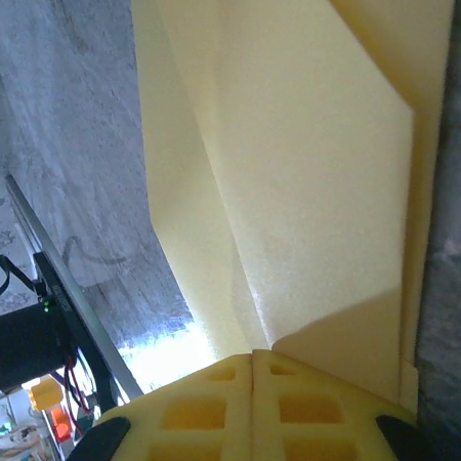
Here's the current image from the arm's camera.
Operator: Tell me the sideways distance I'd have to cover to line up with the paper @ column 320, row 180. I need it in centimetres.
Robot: right: 1.1
